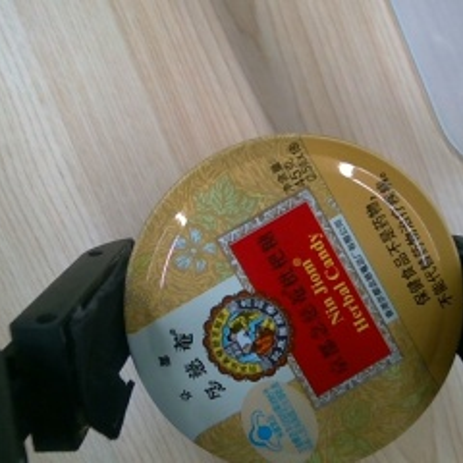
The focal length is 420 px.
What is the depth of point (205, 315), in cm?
8.0
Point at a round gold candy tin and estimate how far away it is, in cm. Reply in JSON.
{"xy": [292, 309], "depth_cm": 8.0}
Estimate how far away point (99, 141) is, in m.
0.132
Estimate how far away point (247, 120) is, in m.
0.136
